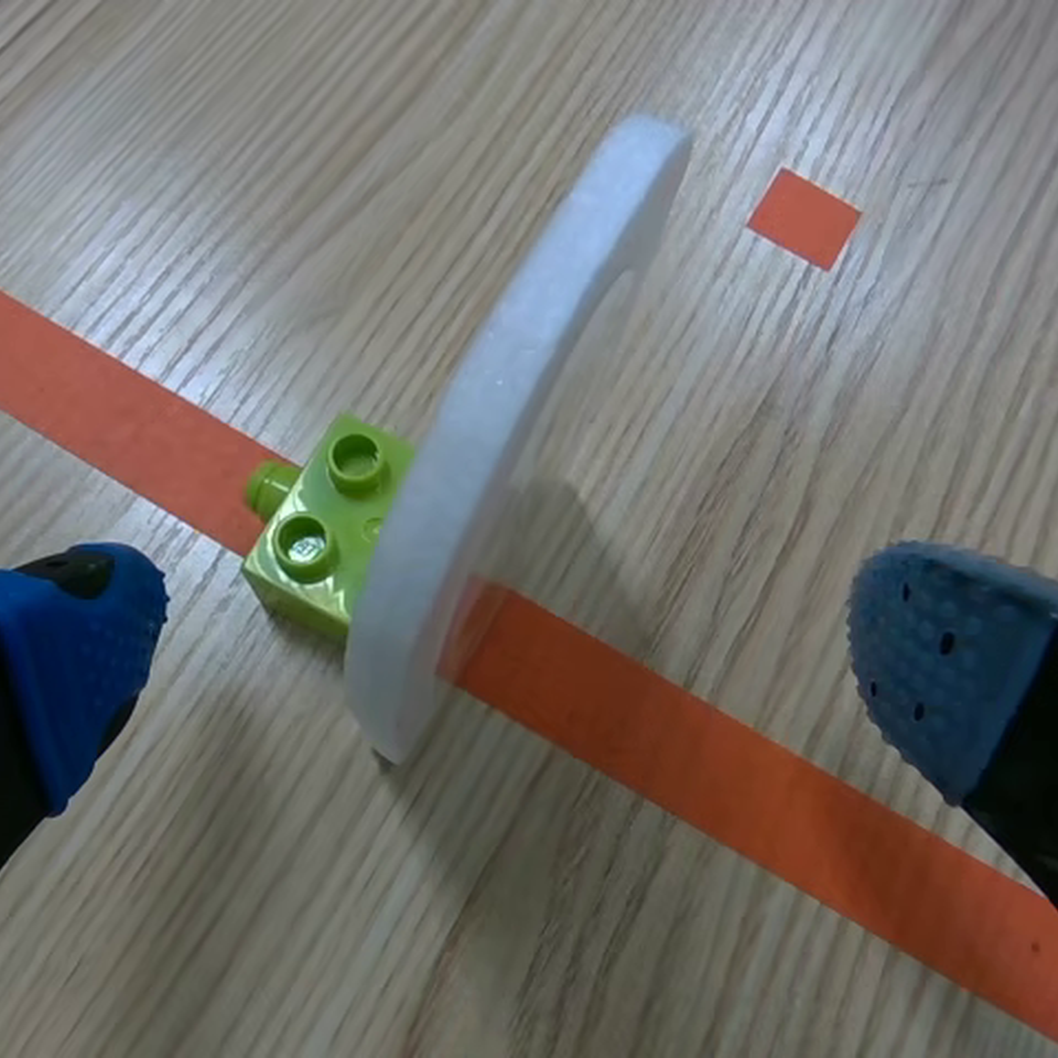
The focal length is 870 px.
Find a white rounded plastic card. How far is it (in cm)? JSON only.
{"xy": [468, 534], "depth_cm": 7.0}
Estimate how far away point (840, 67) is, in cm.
20.1
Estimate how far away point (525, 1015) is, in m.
0.138
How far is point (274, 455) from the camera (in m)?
0.166
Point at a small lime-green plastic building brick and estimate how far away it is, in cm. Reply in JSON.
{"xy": [322, 512], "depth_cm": 14.2}
